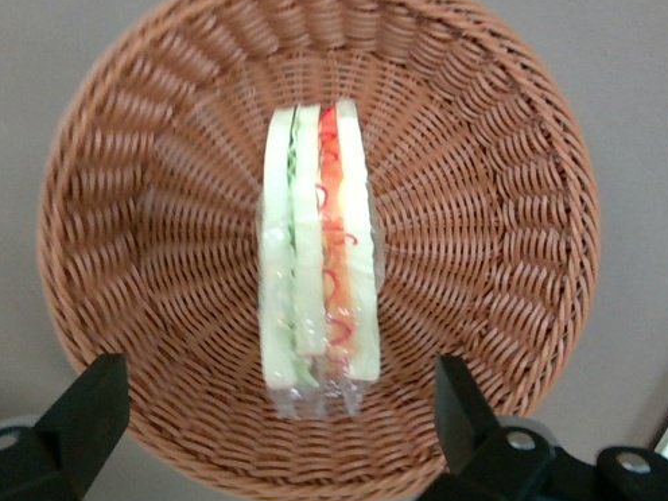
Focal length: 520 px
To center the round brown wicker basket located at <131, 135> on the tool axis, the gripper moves 0.094 m left and 0.065 m up.
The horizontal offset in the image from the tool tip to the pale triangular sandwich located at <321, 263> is 0.011 m right.
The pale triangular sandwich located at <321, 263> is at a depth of 0.223 m.
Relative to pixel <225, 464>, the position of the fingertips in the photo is higher.
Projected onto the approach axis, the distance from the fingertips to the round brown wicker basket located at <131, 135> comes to 0.139 m.
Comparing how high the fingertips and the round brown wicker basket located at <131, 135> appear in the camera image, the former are lower.
